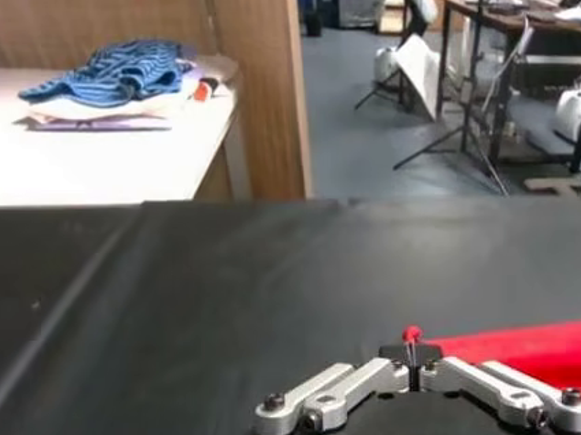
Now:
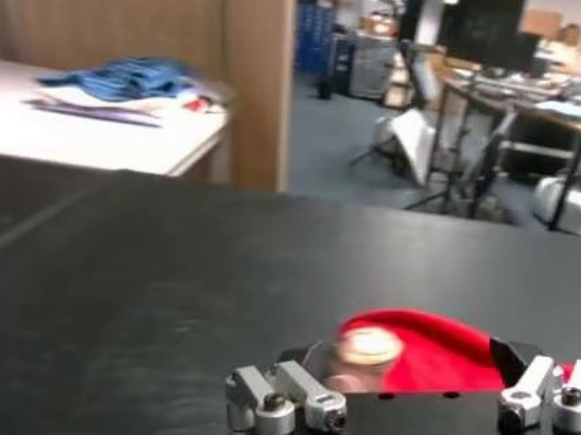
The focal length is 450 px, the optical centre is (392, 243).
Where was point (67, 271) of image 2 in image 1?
[125, 372]
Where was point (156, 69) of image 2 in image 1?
[149, 58]
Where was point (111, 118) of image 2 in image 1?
[112, 128]
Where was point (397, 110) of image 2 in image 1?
[394, 36]
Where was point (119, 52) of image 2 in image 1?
[99, 35]
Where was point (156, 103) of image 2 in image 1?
[159, 102]
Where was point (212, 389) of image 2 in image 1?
out of view
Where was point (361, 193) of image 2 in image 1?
[374, 137]
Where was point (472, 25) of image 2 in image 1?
out of view
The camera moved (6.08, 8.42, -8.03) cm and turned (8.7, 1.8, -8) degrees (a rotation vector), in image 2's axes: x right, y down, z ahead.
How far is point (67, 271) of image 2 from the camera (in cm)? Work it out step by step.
In image 1: (125, 372)
Lens distortion: small
Without the rotation = (125, 372) rotated by (-8.7, -1.8, 8) degrees = (69, 410)
Parallax in y = 410 - 271 = 139 px
Pixels from centre = 410 - 243 = 167 px
Depth = (focal length * move down - pixels from centre * move ahead) / parallax = (450 * 8.42 - 167 * (-8.03)) / 139 = (3789 - (-1341.01)) / 139 = 5130.01 / 139 = 36.9 cm
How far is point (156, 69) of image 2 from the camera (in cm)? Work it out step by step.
In image 1: (149, 58)
Lens distortion: small
Without the rotation = (149, 58) rotated by (-8.7, -1.8, 8) degrees = (167, 100)
Parallax in y = 100 - 69 = 31 px
Pixels from centre = 100 - 243 = -143 px
Depth = (focal length * move down - pixels from centre * move ahead) / parallax = (450 * 8.42 - (-143) * (-8.03)) / 31 = (3789 - 1148.29) / 31 = 2640.71 / 31 = 85.2 cm
